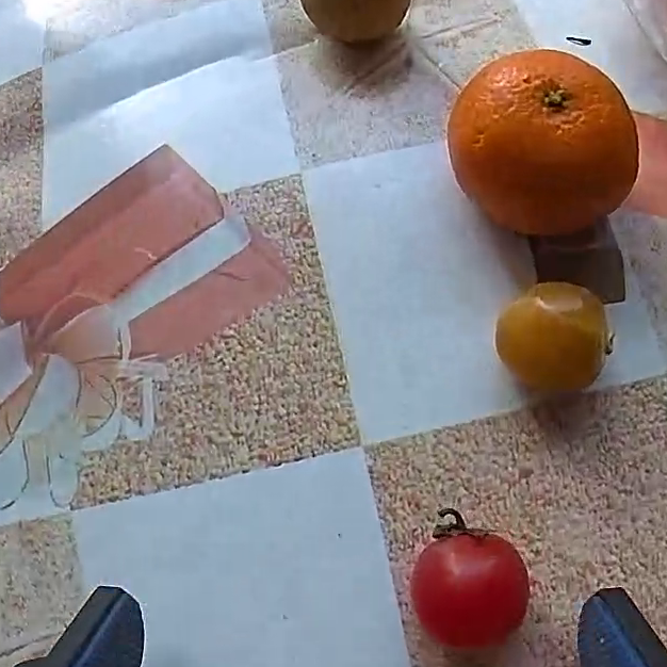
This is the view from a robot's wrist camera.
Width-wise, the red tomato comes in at 0.022 m.
